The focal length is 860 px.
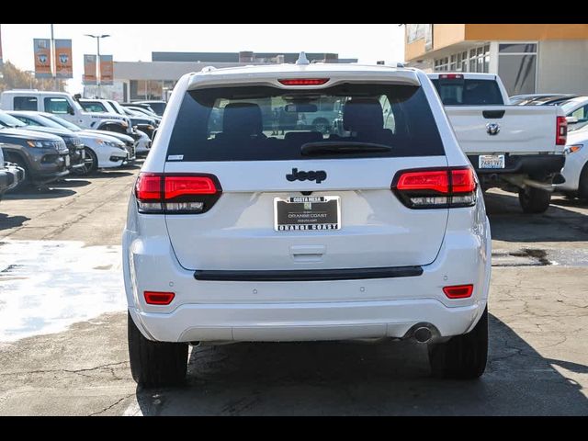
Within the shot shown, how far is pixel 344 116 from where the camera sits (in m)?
4.47

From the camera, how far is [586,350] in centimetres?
551

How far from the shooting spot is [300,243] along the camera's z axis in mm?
4090

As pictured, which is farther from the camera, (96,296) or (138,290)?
(96,296)

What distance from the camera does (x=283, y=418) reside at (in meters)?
4.35

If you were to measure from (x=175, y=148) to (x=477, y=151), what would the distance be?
24.2 feet

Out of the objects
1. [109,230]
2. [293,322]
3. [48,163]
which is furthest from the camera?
[48,163]

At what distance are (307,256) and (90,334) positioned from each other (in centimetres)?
252

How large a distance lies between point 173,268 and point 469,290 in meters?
1.44

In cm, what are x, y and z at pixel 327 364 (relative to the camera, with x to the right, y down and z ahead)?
(21, 88, 527)

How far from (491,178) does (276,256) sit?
24.6ft

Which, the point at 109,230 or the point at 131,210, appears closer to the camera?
the point at 131,210

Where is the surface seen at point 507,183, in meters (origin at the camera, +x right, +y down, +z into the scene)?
(2.85, -0.50, 11.45)

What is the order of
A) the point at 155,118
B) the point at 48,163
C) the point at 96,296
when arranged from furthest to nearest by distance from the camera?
the point at 155,118
the point at 48,163
the point at 96,296

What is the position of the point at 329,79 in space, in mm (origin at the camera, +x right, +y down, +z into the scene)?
(180, -719, 4375)

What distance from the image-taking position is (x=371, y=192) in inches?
162

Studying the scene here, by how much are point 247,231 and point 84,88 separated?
72172 millimetres

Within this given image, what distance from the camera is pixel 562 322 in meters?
6.22

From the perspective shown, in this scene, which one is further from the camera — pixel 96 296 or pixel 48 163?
pixel 48 163

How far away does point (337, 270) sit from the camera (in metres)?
4.11

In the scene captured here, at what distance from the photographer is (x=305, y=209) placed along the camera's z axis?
4105 millimetres

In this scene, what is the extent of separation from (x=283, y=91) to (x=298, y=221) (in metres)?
0.74

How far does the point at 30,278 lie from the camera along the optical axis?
26.3ft
